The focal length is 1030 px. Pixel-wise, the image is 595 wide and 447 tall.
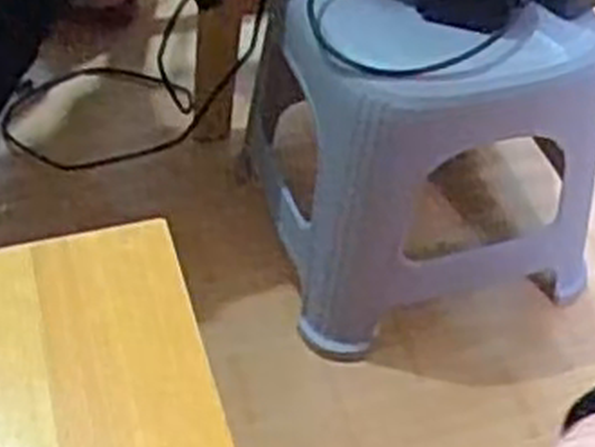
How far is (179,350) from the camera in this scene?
0.379 m

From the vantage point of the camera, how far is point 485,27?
875 mm

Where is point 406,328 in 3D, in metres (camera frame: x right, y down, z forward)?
(0.107, 0.104, 1.006)

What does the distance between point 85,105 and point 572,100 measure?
62.9 centimetres

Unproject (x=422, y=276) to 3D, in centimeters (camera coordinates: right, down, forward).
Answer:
(12.0, 5.1, 97.8)

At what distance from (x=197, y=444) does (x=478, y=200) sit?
2.913ft

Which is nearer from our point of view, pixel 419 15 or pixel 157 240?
pixel 157 240

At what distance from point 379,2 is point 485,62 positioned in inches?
4.49

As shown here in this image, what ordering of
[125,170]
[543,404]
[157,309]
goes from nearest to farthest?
[157,309] → [543,404] → [125,170]

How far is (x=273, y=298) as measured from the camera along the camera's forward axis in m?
1.024

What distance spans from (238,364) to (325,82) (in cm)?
28.3

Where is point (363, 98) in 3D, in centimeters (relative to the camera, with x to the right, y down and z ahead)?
(5.4, -10.3, 84.0)

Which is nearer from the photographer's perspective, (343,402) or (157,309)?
(157,309)

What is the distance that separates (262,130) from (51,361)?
2.434 feet

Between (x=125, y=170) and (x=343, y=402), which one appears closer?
(x=343, y=402)

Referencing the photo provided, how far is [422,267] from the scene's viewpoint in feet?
3.174

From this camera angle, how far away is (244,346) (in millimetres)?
982

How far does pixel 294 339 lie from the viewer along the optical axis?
986 mm

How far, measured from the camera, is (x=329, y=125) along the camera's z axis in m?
0.915

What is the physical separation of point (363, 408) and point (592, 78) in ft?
1.199

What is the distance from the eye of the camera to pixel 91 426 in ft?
1.163

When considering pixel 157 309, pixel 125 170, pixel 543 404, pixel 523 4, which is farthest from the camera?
pixel 125 170

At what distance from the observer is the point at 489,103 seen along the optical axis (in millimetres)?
835
